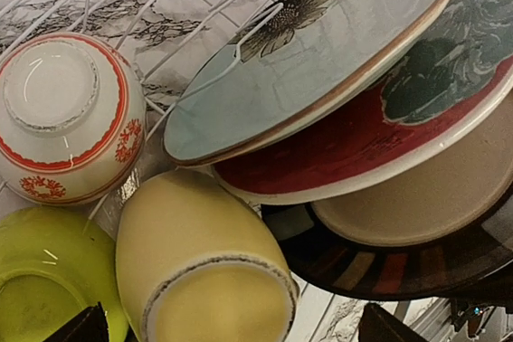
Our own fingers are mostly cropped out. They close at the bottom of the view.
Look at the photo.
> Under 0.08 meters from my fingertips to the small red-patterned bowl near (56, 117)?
No
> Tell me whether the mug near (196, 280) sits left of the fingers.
Yes
